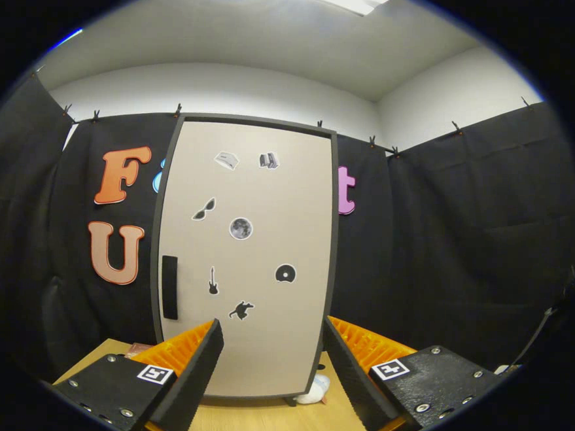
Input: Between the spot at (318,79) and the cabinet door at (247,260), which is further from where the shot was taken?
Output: The spot at (318,79).
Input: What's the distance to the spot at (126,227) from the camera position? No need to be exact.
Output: 753 mm.
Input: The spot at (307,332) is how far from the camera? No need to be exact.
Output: 428 mm.
